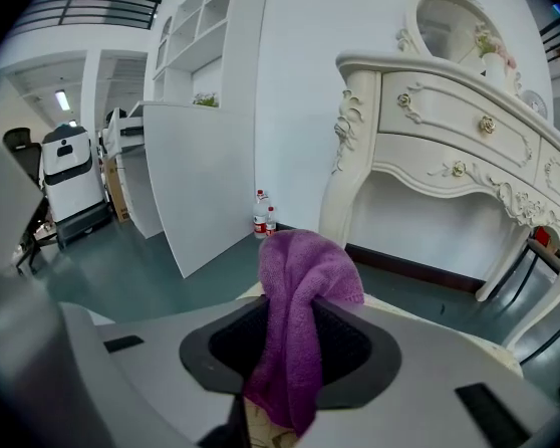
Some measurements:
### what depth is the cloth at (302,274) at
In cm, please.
10.9 cm from the camera.

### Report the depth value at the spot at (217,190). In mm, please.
About 738 mm from the camera.

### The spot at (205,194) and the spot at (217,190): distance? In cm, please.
Close to 7.2 cm.

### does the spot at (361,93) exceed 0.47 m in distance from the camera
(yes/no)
no

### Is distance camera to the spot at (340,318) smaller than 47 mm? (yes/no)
no

